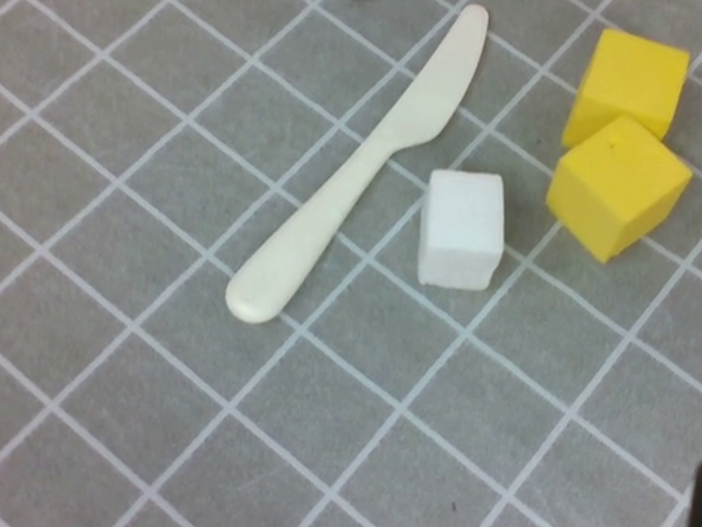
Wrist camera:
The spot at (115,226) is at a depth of 0.37 m.
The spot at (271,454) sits 0.33 m from the camera.
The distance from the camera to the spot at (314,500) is 0.33 m.
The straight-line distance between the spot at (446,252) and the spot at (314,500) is 0.10 m.
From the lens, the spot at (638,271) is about 0.37 m away.
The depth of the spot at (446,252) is 0.33 m.
